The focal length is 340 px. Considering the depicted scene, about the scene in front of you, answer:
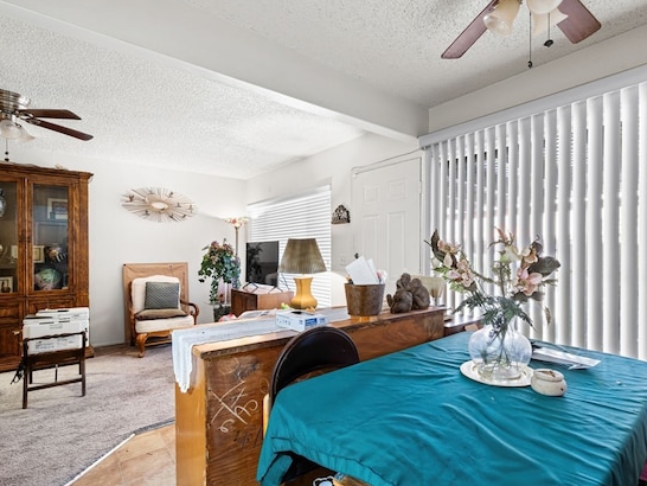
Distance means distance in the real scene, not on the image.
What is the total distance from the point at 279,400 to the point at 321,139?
10.8 ft

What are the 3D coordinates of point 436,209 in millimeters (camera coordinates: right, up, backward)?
(1016, 301, -2950)

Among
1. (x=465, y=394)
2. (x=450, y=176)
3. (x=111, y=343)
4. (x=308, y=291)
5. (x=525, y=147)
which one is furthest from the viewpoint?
(x=111, y=343)

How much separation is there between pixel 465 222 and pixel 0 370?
4.94 metres

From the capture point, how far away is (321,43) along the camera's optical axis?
2.16 metres

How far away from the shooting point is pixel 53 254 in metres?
4.21

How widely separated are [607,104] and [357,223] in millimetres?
2305

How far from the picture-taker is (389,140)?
339 cm

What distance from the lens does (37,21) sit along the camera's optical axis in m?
1.58

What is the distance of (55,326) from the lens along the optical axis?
10.9 feet

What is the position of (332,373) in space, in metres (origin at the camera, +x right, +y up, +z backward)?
(0.04, -0.46, -1.21)

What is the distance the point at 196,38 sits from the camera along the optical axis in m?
1.92

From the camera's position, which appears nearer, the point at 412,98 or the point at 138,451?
the point at 138,451

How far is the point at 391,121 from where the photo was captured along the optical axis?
285 centimetres

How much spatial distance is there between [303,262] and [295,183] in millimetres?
2656

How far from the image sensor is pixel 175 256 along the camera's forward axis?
217 inches

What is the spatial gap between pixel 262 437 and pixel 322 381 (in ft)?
1.47

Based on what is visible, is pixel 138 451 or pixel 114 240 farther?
pixel 114 240

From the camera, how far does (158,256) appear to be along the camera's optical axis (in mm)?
5364

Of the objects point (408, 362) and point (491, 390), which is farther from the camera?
point (408, 362)

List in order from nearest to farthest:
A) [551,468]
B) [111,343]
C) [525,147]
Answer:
1. [551,468]
2. [525,147]
3. [111,343]

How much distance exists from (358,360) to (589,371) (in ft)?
3.01

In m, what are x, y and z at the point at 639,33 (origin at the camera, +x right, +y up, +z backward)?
(1.85, 1.22, -1.85)
